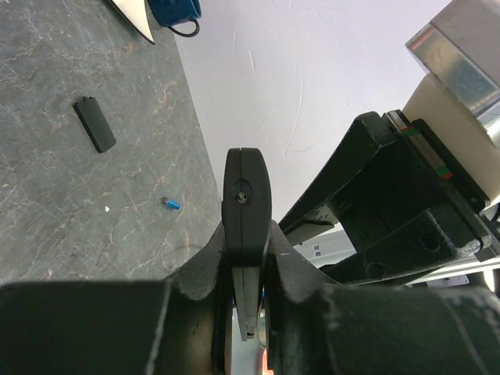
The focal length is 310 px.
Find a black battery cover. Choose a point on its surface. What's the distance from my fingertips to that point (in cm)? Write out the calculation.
Where the fingertips would meet: pixel (249, 228), depth ≈ 14.9 cm
Black battery cover: pixel (94, 123), depth ≈ 33.3 cm
Ahead = object depth − fingertip depth = 33.3 − 14.9 = 18.4 cm
Right of the fingertips ≈ -17.3 cm
Down from the fingertips ≈ -9.0 cm
Distance = √(ahead² + right² + down²) = √(18.4² + (-17.3)² + (-9.0)²) = 26.8 cm
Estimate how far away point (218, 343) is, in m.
0.07
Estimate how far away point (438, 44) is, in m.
0.10
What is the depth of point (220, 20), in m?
0.74
